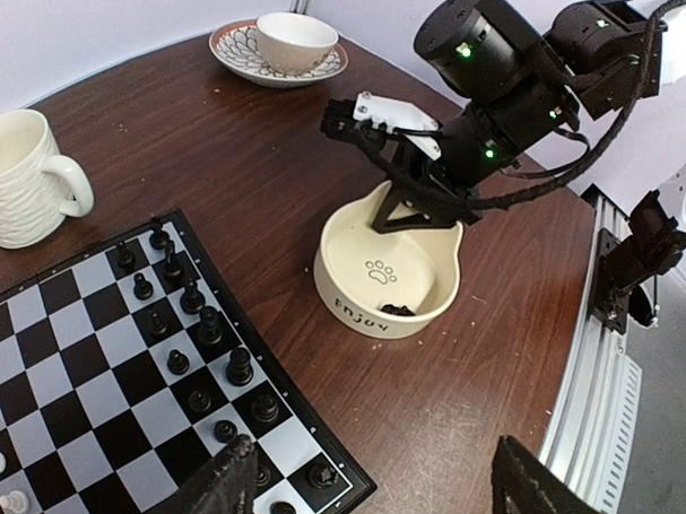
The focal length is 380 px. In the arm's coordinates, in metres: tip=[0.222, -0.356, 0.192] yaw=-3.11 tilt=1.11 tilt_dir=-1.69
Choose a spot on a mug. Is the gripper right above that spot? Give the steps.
Mug: pixel (43, 184)
Spot straight below the gripper: (298, 487)
Offset right in the image ≈ -0.250 m
Offset up in the image ≈ 0.169 m
Image right, in the arm's axes = (cos(yaw), sin(yaw)) = (cos(-3.11), sin(-3.11)) = (-1.000, -0.032)
Image up, in the arm's axes = (-sin(yaw), cos(yaw)) = (0.032, -1.000)
Move = offset right × image right + offset up × image up = -0.250 × (-1.000, -0.032) + 0.169 × (0.032, -1.000) = (0.255, -0.161) m
New position = tip + move = (0.222, -0.356) + (0.255, -0.161) = (0.477, -0.517) m
Distance to move = √(0.255² + (-0.161)²) = 0.302 m
Lined up (within 0.02 m)? 0.302 ≥ 0.02, so no
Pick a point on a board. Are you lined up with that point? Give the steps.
Board: pixel (104, 438)
Spot straight below the gripper: (298, 487)
Offset right in the image ≈ -0.134 m
Offset up in the image ≈ 0.005 m
Image right, in the arm's axes = (cos(yaw), sin(yaw)) = (cos(-3.11), sin(-3.11)) = (-1.000, -0.032)
Image up, in the arm's axes = (-sin(yaw), cos(yaw)) = (0.032, -1.000)
Move = offset right × image right + offset up × image up = -0.134 × (-1.000, -0.032) + 0.005 × (0.032, -1.000) = (0.134, -0.001) m
New position = tip + move = (0.222, -0.356) + (0.134, -0.001) = (0.356, -0.357) m
Distance to move = √(0.134² + (-0.001)²) = 0.134 m
Lined up (within 0.02 m)? 0.134 ≥ 0.02, so no
